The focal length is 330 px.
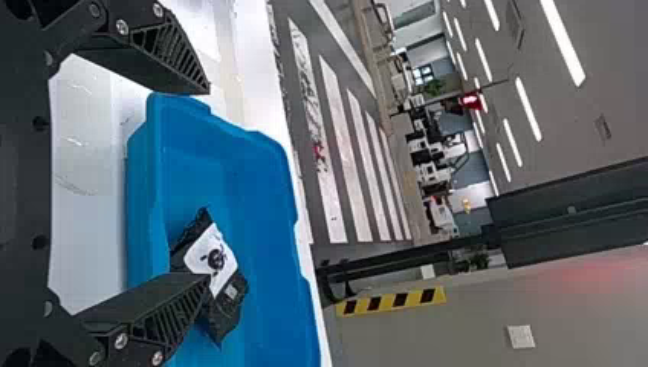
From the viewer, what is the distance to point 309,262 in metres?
0.643

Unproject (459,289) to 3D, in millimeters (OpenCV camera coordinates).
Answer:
(857, 710, 2176)

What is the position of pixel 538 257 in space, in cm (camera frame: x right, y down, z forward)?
(95.2, 34.4, 149.6)

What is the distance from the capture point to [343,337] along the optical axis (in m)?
2.419

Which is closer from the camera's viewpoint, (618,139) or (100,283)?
(100,283)

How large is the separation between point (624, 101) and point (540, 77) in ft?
6.203

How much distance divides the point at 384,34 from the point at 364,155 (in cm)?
363.7

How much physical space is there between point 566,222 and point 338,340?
1.656 meters

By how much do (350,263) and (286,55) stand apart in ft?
6.710

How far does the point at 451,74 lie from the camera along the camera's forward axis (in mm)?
6817

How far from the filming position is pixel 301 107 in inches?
115.84

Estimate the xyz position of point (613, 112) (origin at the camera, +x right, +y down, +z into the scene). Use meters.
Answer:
(2.912, -0.713, 3.369)

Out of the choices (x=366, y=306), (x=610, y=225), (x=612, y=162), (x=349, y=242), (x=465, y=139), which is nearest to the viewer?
(x=610, y=225)

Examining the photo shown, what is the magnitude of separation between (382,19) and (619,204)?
257.73 inches

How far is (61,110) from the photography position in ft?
0.965

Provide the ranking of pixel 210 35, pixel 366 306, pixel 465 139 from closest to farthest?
pixel 210 35, pixel 366 306, pixel 465 139

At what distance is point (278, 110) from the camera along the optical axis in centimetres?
70.5

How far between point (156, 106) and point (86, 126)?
7.5cm

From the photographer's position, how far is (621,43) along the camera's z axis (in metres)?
2.975

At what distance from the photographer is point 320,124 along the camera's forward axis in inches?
129.44

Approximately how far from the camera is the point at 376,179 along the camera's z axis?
497.7 centimetres

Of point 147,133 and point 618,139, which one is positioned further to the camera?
point 618,139

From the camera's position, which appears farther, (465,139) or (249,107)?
(465,139)
